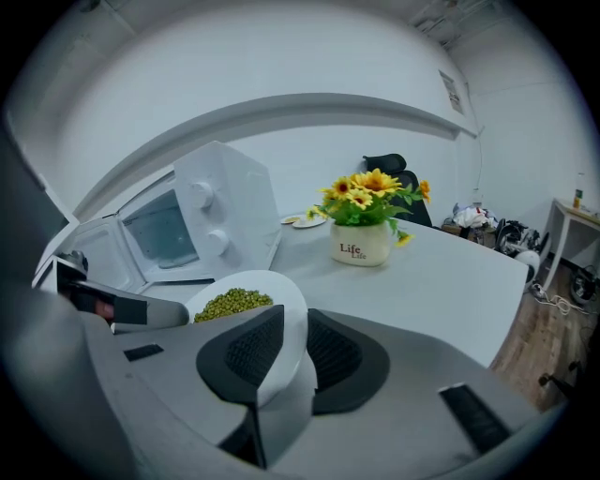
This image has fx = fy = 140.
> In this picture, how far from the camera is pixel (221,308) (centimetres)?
13.0
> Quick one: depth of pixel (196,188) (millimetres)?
175
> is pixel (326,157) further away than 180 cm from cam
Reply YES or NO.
NO
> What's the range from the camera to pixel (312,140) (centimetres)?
85.6
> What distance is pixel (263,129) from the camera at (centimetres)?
78.8
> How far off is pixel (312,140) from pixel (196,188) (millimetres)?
942
